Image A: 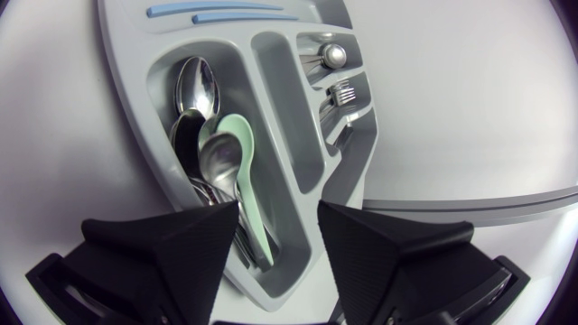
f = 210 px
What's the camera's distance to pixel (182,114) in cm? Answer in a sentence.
Pixel (182,114) sits about 9.9 cm away.
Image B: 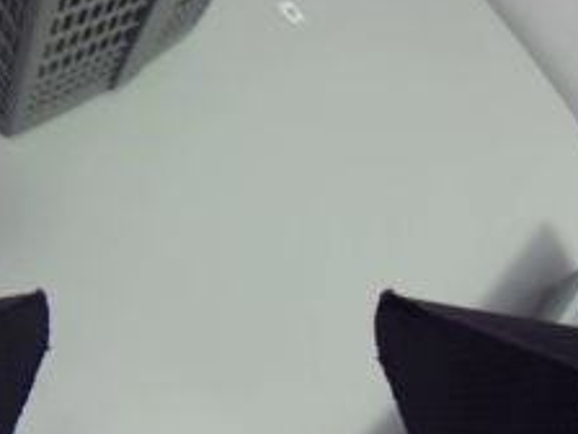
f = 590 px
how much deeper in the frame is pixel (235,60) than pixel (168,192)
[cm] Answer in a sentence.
My estimate is 5.7 cm.
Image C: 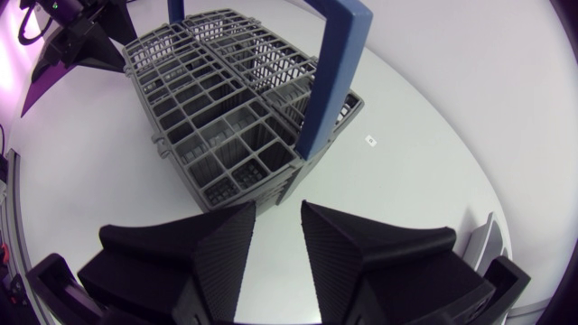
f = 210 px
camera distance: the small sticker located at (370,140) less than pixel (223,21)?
no
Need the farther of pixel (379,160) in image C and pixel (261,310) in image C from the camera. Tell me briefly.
Pixel (379,160) in image C, I'd say.
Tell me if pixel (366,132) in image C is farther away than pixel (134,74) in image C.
yes
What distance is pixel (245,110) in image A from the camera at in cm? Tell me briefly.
Looks like 12.5 cm.
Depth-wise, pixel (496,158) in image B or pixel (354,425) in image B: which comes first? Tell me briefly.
pixel (354,425) in image B
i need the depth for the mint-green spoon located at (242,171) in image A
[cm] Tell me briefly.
Looks like 13.1 cm.
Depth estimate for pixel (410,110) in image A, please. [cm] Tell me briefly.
Estimated at 50.8 cm.
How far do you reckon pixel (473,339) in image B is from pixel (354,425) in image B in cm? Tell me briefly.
roughly 23.9 cm
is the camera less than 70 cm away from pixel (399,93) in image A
yes
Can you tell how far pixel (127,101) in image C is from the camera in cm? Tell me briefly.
26.3 cm, roughly.
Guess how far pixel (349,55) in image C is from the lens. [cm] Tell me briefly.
6.9 cm, roughly.
